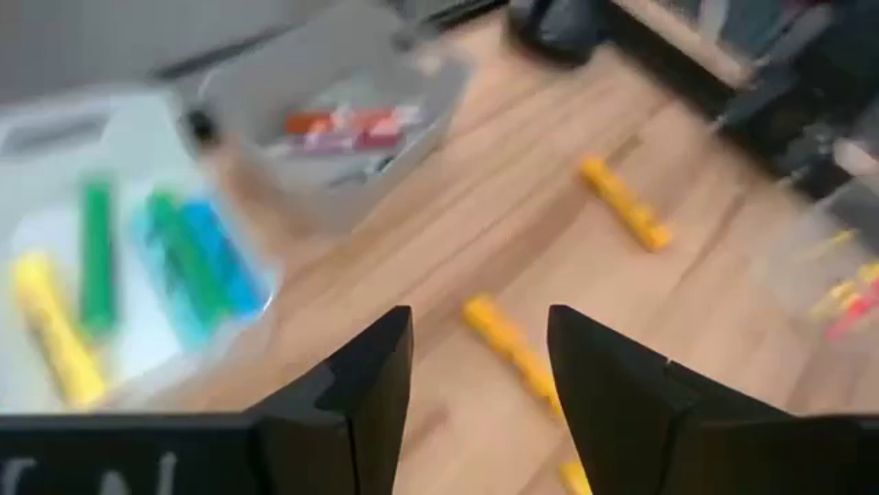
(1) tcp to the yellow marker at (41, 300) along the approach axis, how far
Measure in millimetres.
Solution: 154 millimetres
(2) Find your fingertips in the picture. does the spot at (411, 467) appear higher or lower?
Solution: lower
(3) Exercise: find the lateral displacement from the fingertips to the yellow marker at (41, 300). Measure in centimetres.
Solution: 26.5 centimetres to the left
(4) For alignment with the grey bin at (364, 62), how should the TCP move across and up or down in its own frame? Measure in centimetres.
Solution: 9.3 centimetres to the left; 8.3 centimetres up
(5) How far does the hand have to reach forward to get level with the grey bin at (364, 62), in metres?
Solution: 0.399 metres
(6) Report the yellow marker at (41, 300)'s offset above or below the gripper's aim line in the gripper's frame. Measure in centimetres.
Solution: 6.9 centimetres down
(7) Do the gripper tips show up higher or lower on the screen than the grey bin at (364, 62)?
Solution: lower
